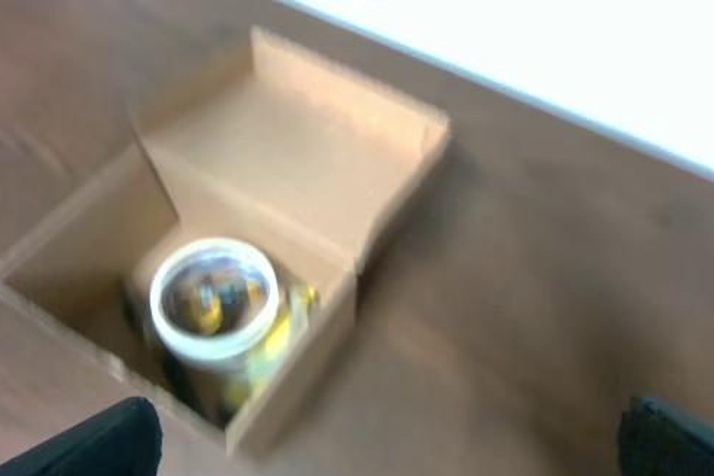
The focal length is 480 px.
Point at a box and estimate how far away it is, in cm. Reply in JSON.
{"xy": [282, 155], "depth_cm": 36.3}
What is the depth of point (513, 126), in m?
0.527
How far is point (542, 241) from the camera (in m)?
0.456
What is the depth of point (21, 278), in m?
0.302
